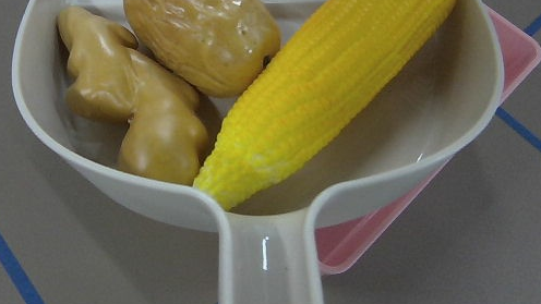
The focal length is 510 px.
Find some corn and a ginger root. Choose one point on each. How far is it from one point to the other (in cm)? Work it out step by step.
Corn: at (367, 31), depth: about 20.7 cm
Ginger root: at (121, 85), depth: about 21.2 cm
Difference in the image plane: about 10.4 cm
Depth difference = 21.2 - 20.7 = 0.5 cm
Total distance = sqrt(difference in the image plane^2 + depth difference^2) = sqrt(10.4^2 + 0.5^2) = 10.4 cm
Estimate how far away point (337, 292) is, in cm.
37.6
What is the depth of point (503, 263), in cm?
39.3
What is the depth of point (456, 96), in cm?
21.9
